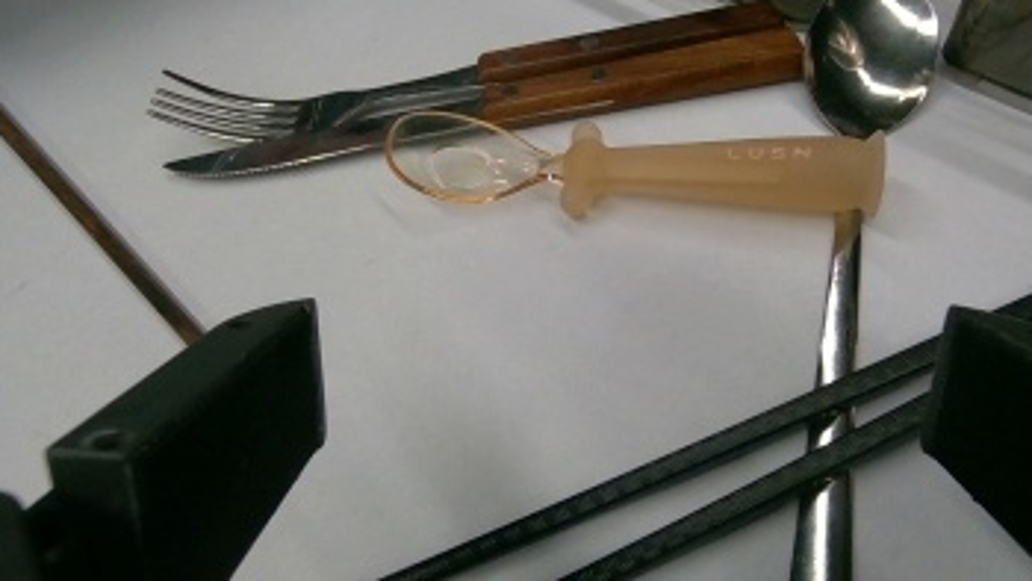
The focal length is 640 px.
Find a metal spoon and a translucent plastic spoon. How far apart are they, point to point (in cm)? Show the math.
Metal spoon: at (871, 45), depth ≈ 17.5 cm
Translucent plastic spoon: at (467, 163), depth ≈ 19.0 cm
Offset across the image ≈ 11.6 cm
Depth offset = 19.0 - 17.5 = 1.5 cm
Total distance = √(offset across the image² + depth offset²) = √(11.6² + 1.5²) = 11.7 cm
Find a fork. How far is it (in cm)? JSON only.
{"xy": [228, 116], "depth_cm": 22.5}
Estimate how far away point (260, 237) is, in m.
0.186
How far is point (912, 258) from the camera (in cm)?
15.1
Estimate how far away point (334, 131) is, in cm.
20.3
